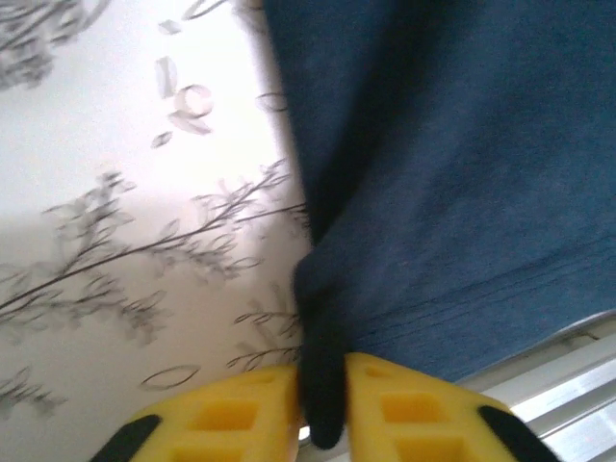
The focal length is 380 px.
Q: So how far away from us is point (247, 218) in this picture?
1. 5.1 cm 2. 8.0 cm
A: 2. 8.0 cm
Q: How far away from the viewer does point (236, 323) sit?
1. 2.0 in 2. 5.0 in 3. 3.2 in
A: 3. 3.2 in
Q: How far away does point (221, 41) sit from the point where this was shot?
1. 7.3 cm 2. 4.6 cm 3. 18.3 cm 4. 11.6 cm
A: 1. 7.3 cm
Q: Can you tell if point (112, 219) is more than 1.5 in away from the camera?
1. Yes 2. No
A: 1. Yes
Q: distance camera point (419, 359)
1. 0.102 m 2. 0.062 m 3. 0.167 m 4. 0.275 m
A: 1. 0.102 m
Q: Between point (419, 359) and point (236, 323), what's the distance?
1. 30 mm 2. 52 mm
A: 2. 52 mm
